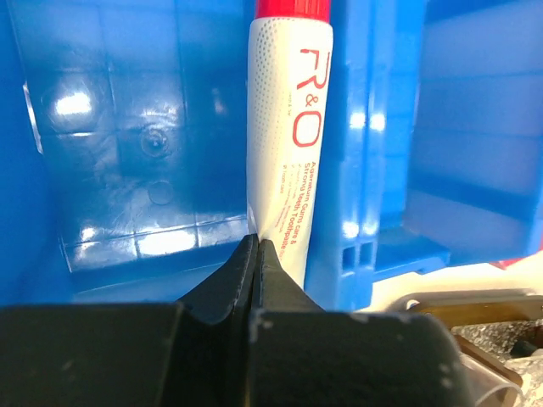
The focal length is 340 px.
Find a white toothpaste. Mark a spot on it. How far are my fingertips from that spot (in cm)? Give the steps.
Where the fingertips would meet: at (258, 245), depth ≈ 14.9 cm
White toothpaste: at (291, 37), depth ≈ 11.2 cm
Forward = object depth - fingertip depth = 11.2 - 14.9 = -3.7 cm
Right of the fingertips ≈ 1.2 cm
Down from the fingertips ≈ -7.4 cm
Total distance = sqrt(forward^2 + right^2 + down^2) = sqrt((-3.7)^2 + 1.2^2 + (-7.4)^2) = 8.4 cm
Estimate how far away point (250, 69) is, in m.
0.12
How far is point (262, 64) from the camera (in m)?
0.12
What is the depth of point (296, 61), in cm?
11.5
